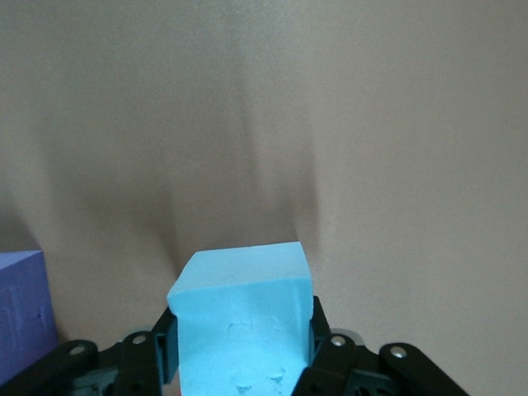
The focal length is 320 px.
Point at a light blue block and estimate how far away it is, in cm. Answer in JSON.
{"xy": [241, 301], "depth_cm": 12.7}
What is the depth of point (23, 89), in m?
0.162
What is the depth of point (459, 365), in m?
0.204
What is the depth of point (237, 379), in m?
0.130
